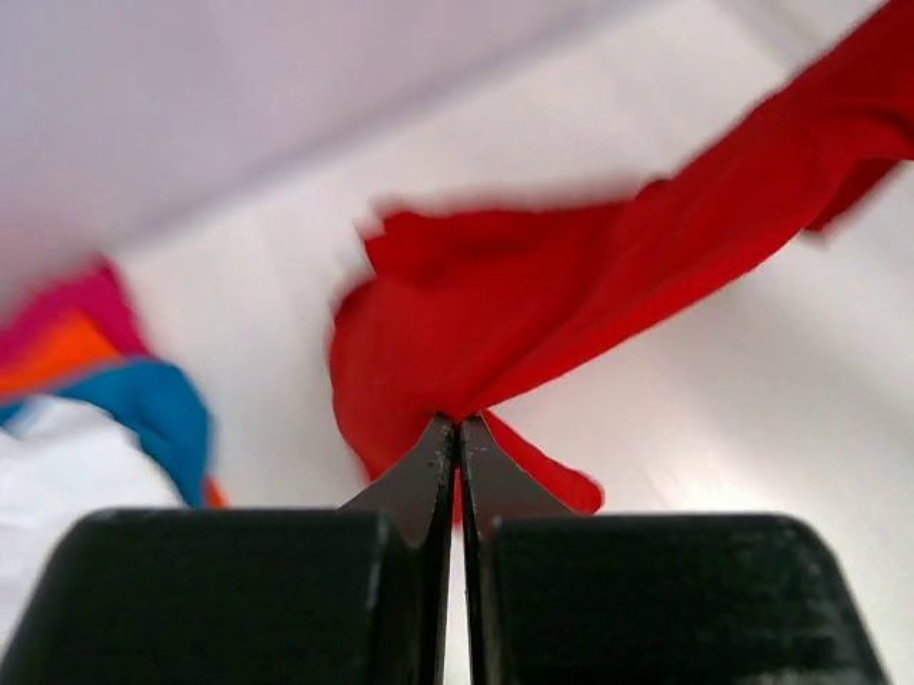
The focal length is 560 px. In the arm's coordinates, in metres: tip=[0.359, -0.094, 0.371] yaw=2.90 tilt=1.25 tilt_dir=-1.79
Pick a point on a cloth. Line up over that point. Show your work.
Cloth: at (72, 463)
Spot straight below the gripper: (492, 517)
Error right in the picture: about -0.329 m
Error up in the picture: about 0.036 m
Picture right, in the arm's axes = (cos(yaw), sin(yaw)) = (cos(2.90), sin(2.90)) = (-0.971, 0.239)
Picture up, in the arm's axes = (-sin(yaw), cos(yaw)) = (-0.239, -0.971)
Move = error right * picture right + error up * picture up = -0.329 * (-0.971, 0.239) + 0.036 * (-0.239, -0.971) = (0.311, -0.114) m
Goal = tip + move = (0.359, -0.094) + (0.311, -0.114) = (0.670, -0.208) m
Length of the move = sqrt(0.311^2 + (-0.114)^2) = 0.331 m
Lined up to begin with (within 0.02 m)? 0.331 >= 0.02, so no
